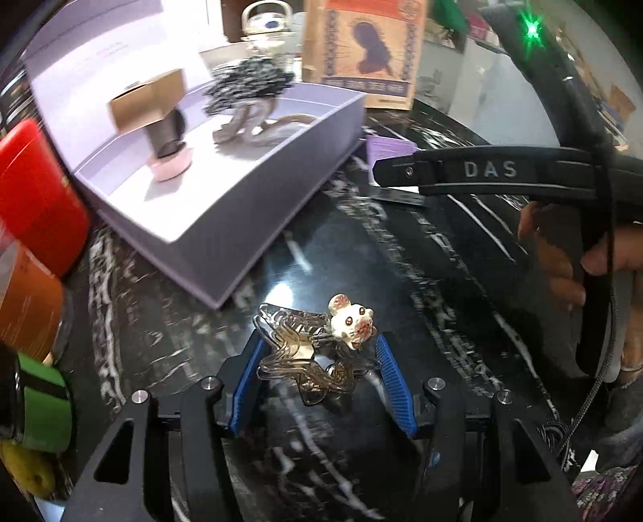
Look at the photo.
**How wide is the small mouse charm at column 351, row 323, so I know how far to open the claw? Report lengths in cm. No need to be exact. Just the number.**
2

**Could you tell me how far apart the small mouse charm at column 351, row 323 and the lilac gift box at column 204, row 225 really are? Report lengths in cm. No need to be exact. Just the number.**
8

